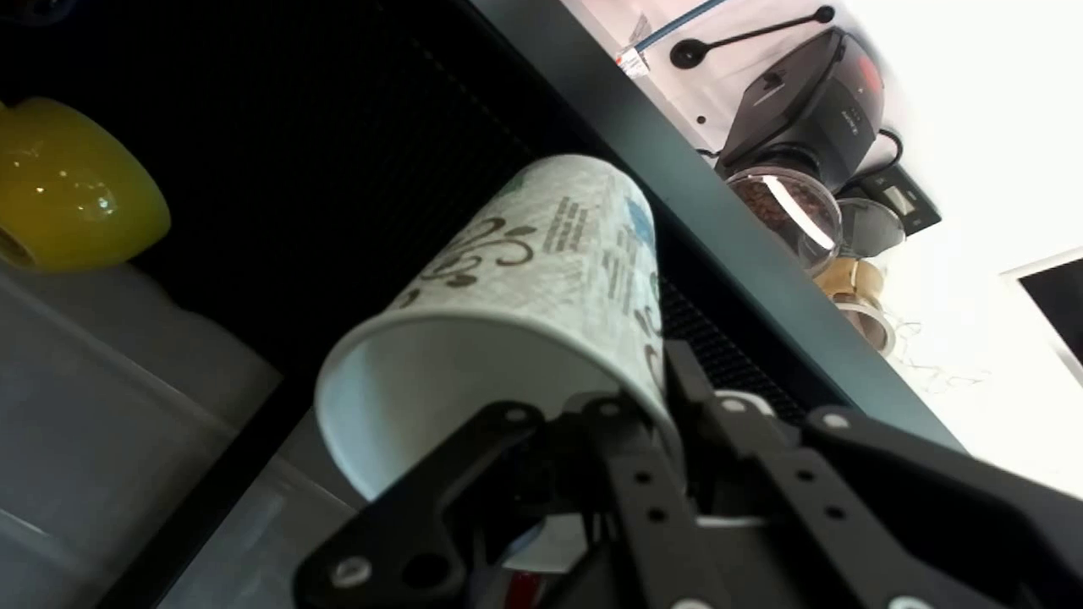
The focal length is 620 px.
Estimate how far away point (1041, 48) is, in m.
0.706
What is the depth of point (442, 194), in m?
0.264
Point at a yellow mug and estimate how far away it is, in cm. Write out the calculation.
Location: (76, 186)
Edges: (85, 115), (85, 269)
Span in the image = 269 − 115 = 154 px
Actual span ≈ 8.2 cm
Distance = focal length × actual span ÷ span in the image = 620 × 8.2 ÷ 154 = 33.0 cm
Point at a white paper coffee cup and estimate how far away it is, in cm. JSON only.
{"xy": [542, 261], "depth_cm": 14.9}
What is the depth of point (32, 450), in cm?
36.2
